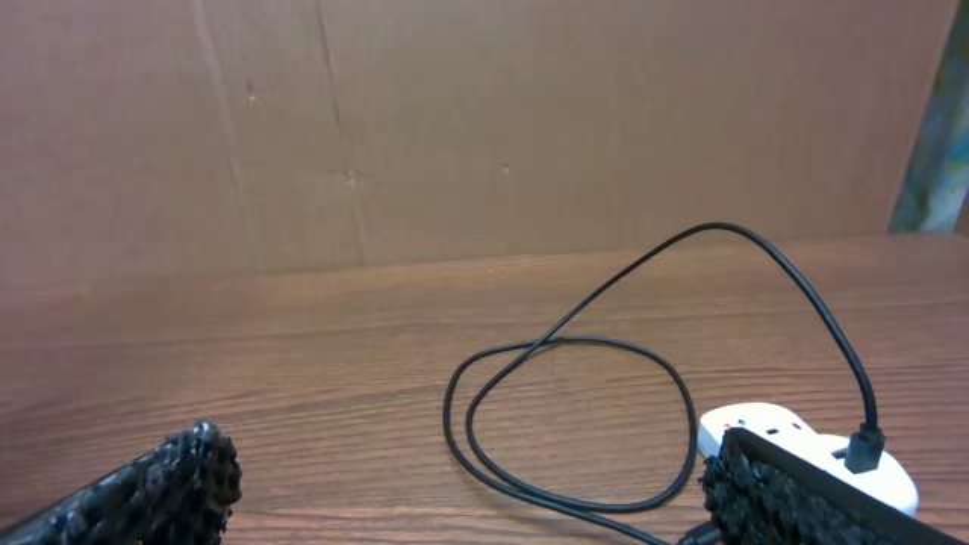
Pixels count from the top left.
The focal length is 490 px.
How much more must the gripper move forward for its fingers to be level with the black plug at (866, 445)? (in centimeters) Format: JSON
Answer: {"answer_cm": 10.5}
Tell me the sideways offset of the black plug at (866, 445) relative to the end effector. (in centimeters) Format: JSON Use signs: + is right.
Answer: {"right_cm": 18.3}
